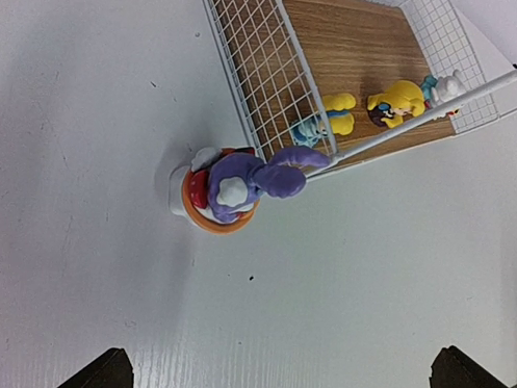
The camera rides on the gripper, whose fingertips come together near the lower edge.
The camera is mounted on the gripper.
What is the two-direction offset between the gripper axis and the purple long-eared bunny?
Left by 2.0 cm / up by 2.0 cm.
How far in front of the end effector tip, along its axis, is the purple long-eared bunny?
9.8 cm.
